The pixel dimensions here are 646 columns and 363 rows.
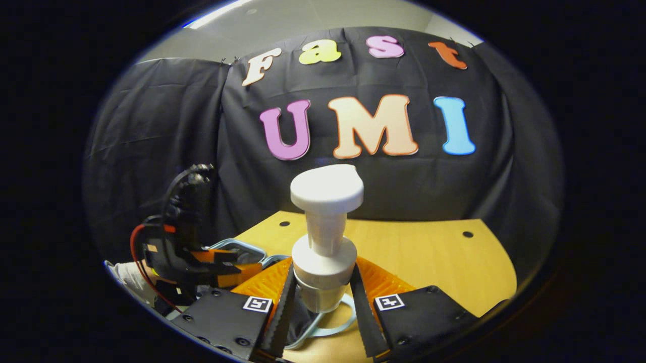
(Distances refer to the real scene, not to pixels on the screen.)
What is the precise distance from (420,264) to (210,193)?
1.21 metres

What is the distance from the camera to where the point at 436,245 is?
46.8 centimetres

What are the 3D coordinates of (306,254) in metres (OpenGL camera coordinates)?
(-0.011, -0.052, -0.098)

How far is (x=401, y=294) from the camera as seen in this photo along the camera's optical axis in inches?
2.47

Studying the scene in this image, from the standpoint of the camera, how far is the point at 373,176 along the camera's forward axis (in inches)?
27.11

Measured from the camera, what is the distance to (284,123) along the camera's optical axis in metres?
0.74

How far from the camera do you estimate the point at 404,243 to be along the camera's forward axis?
527mm

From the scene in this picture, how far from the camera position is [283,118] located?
2.418 feet

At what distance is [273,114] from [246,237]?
0.72m

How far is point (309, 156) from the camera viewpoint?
2.450 ft

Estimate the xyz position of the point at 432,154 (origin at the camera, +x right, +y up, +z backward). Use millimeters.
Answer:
(481, 157, -577)

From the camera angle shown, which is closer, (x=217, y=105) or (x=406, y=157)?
(x=406, y=157)

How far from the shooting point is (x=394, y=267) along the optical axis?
41.1 cm

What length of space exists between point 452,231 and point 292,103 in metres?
1.03

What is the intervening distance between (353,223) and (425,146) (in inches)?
20.53

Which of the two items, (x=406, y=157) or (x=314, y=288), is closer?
(x=314, y=288)

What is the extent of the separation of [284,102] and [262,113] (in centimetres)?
14.8

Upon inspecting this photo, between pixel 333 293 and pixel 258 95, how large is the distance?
40.71 inches

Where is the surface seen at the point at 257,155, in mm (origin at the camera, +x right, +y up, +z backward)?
(-363, 192, -828)

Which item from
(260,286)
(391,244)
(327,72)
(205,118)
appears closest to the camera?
(260,286)

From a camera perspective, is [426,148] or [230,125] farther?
[230,125]

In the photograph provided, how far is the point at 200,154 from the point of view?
31.68 inches

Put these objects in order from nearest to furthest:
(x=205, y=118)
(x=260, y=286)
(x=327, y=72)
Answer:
(x=260, y=286)
(x=327, y=72)
(x=205, y=118)
